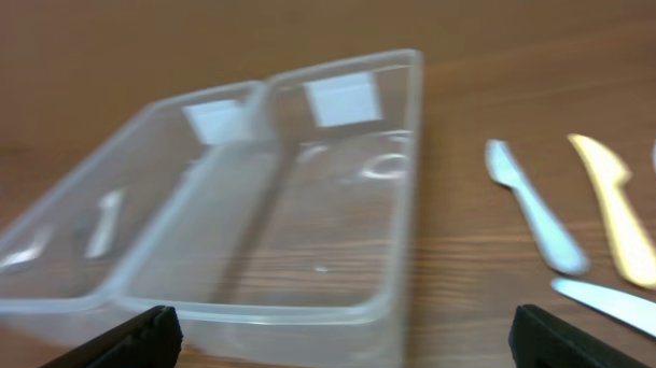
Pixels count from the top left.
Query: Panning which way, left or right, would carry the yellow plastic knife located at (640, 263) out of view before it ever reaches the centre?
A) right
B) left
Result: B
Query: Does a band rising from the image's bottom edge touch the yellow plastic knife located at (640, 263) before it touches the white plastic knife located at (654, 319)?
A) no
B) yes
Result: A
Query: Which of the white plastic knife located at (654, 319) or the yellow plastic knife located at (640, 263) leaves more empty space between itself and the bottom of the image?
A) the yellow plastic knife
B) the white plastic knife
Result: A
